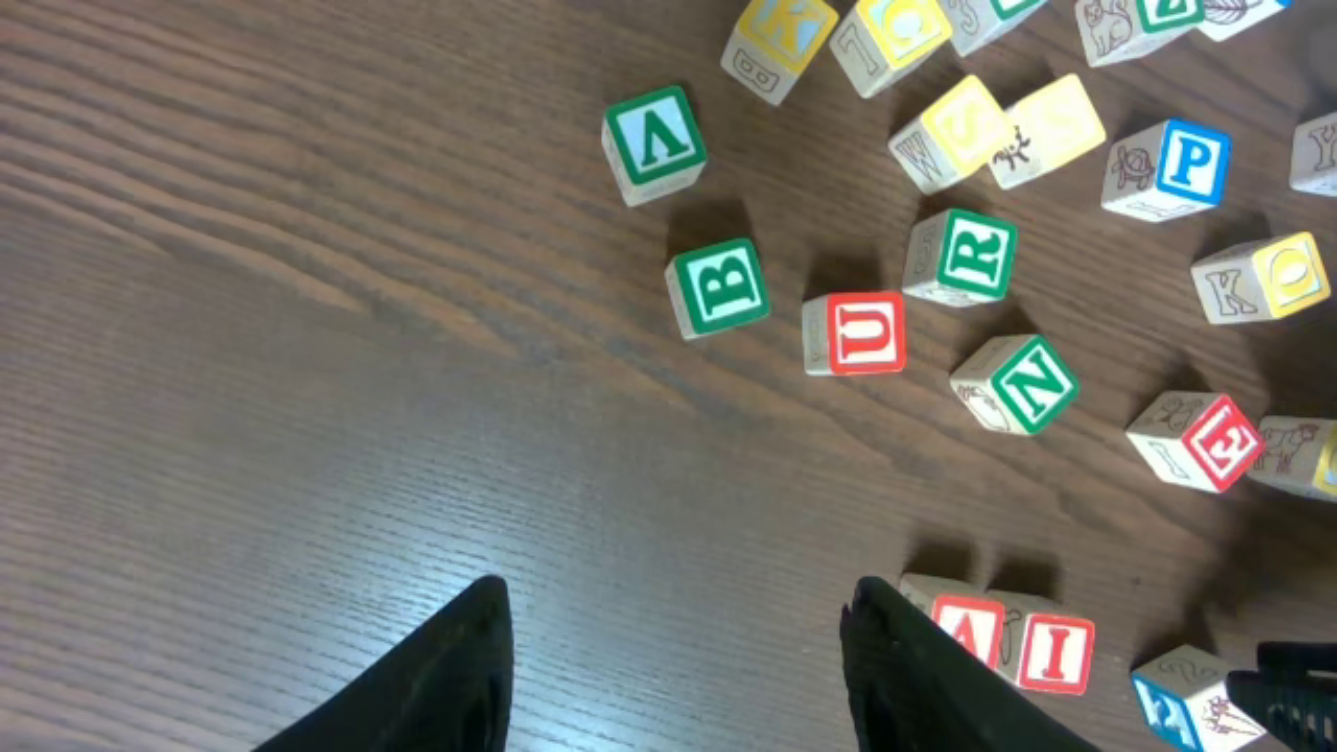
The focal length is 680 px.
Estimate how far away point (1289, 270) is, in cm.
27.6
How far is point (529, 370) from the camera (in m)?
0.268
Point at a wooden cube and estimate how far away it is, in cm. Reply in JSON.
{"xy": [778, 49], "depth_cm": 24.9}
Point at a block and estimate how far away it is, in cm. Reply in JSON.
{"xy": [1014, 383], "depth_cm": 26.1}
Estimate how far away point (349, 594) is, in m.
0.260
